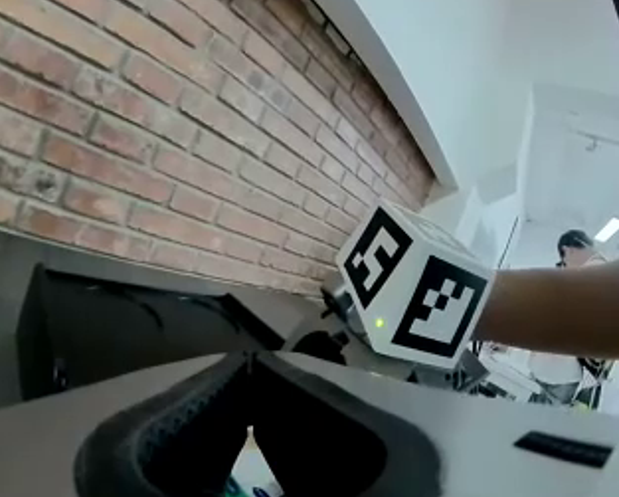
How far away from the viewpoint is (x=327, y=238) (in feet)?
3.119

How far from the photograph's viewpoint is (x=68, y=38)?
27.8 cm

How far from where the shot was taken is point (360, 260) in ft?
0.672

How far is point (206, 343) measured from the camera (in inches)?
10.42

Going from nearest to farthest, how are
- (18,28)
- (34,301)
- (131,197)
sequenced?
(34,301) → (18,28) → (131,197)

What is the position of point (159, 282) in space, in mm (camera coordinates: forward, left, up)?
(492, 266, -67)

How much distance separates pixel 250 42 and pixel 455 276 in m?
0.579

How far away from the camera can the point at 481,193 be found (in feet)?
4.782

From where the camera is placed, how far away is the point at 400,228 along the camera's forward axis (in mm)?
179

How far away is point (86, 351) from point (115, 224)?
369 millimetres

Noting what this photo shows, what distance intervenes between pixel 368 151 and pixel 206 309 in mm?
796

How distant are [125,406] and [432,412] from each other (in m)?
0.074

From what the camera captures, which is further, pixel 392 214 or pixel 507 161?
pixel 507 161

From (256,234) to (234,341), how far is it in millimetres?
444

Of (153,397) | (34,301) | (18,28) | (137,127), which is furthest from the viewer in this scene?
(137,127)

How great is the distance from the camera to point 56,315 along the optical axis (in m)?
0.161

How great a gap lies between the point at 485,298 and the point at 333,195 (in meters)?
0.737

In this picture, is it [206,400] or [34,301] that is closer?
[206,400]

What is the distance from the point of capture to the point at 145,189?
1.542 feet

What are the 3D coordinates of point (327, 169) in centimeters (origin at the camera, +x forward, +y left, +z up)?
(82.7, -5.4, 22.2)

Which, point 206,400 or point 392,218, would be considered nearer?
point 206,400

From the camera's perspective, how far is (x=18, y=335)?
7.55 inches

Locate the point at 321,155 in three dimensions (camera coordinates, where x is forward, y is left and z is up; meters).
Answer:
(0.788, -0.037, 0.250)
